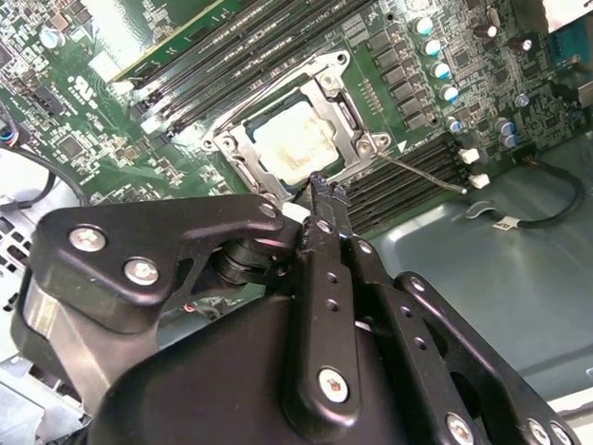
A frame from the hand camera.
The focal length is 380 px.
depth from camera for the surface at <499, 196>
Around 23.8 cm
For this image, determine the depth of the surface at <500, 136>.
Around 23.4 cm
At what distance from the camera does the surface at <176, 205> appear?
Around 9.3 cm
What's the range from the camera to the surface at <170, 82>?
Around 21.0 cm
